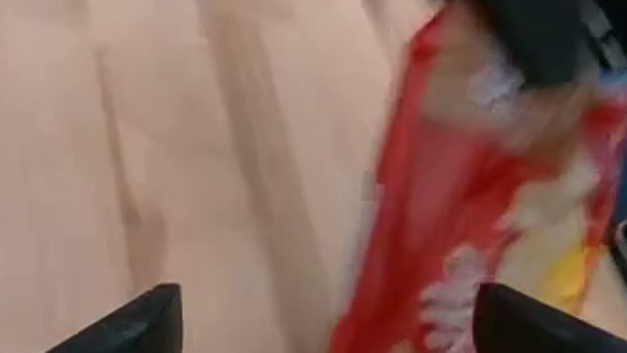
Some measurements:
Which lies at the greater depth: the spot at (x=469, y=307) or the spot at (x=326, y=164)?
The spot at (x=326, y=164) is deeper.
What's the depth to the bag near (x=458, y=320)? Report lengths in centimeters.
The depth is 12.8 centimetres.
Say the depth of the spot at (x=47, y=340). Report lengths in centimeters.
It's 16.9 centimetres away.
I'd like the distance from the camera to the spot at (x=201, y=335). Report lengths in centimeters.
I'd say 19.1 centimetres.
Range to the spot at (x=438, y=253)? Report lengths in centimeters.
Approximately 12.3 centimetres.
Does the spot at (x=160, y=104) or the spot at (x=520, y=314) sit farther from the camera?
It would be the spot at (x=160, y=104).
